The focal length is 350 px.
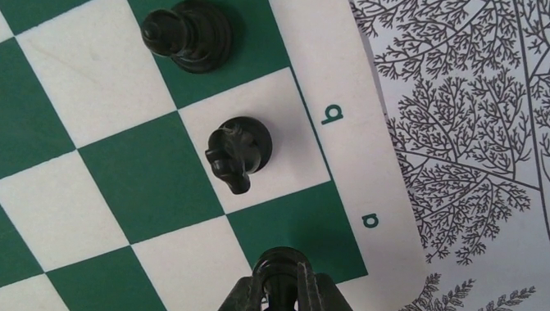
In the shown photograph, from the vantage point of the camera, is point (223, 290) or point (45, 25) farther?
point (223, 290)

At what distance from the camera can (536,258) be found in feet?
0.38

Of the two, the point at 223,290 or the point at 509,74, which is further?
the point at 223,290

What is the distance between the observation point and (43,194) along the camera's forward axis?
0.393 feet

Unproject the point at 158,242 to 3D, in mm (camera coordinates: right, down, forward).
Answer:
(-41, 30, 122)

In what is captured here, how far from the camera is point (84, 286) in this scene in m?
0.13

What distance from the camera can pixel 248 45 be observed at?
102mm

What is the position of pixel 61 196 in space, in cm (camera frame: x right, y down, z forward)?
(-7.3, 1.4, 11.9)

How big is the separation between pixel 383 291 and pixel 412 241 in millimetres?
22

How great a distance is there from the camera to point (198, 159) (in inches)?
4.43

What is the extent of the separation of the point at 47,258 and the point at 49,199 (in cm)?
2.4

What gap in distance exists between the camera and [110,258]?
0.12 metres

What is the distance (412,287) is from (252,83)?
8.7 cm

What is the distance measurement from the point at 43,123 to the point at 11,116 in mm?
11

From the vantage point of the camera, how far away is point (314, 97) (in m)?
0.10

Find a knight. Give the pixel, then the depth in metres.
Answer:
[238,147], 0.088 metres

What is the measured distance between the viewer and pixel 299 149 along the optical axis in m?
0.11
